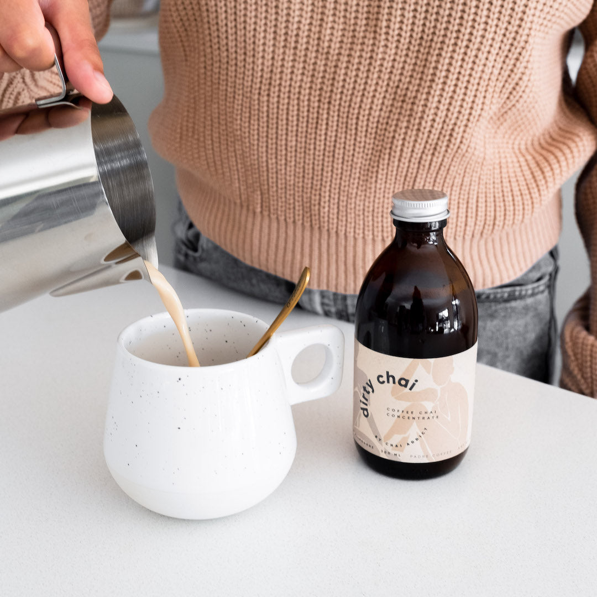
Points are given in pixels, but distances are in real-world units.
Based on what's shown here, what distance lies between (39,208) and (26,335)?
0.34 meters

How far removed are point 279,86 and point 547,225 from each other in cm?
34

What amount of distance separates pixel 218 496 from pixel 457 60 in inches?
17.1

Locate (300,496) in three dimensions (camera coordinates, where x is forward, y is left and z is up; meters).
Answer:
(0.46, 0.00, -0.13)

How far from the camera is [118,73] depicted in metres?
1.43

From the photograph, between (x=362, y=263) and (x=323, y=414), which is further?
(x=362, y=263)

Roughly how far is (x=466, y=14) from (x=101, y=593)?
0.53m

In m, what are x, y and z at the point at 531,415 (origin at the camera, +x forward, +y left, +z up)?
(0.55, -0.19, -0.09)

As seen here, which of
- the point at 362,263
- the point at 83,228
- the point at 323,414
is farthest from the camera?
the point at 362,263

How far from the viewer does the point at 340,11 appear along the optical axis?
0.62 meters

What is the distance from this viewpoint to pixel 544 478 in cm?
48

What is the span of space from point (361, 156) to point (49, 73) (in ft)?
1.13

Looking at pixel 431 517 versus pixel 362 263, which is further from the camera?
pixel 362 263

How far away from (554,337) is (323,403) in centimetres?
41

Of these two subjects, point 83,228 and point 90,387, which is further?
point 90,387

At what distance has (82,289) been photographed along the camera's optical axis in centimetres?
47

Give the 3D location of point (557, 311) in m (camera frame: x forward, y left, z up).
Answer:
(1.22, -0.46, -0.02)

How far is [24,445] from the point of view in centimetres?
51

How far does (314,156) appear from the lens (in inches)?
27.1

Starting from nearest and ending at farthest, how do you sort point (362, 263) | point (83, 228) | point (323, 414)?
point (83, 228) → point (323, 414) → point (362, 263)

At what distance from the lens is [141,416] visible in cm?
40

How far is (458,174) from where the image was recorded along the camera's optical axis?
67cm

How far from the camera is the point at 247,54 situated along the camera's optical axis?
2.19 ft
